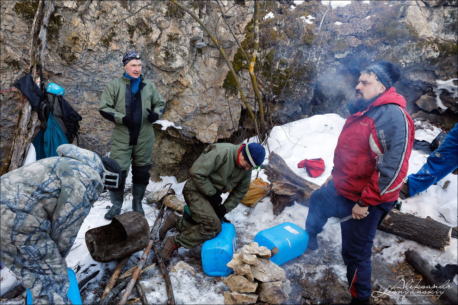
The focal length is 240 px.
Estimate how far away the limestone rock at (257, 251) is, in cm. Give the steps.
Edges: (240, 249), (271, 255)
Real size ≈ 33.0 cm
Size in the image = √((271 - 240)² + (255 - 249)²) = 32 px
Distance from the camera = focal length × real size / size in the image = 240 × 33.0 / 32 = 247.5 cm
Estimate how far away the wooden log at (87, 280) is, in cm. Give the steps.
Edges: (78, 288), (99, 270)
Real size ≈ 27.7 cm
Size in the image = √((99 - 78)² + (288 - 270)²) = 28 px
Distance from the camera = focal length × real size / size in the image = 240 × 27.7 / 28 = 237.4 cm
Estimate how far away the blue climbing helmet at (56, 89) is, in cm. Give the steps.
Edges: (47, 86), (65, 91)
Real size ≈ 25.7 cm
Size in the image = √((65 - 47)² + (91 - 86)²) = 19 px
Distance from the camera = focal length × real size / size in the image = 240 × 25.7 / 19 = 324.6 cm
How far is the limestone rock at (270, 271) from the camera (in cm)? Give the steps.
Edges: (257, 258), (285, 276)
Real size ≈ 33.7 cm
Size in the image = √((285 - 257)² + (276 - 258)²) = 33 px
Distance from the camera = focal length × real size / size in the image = 240 × 33.7 / 33 = 245.1 cm
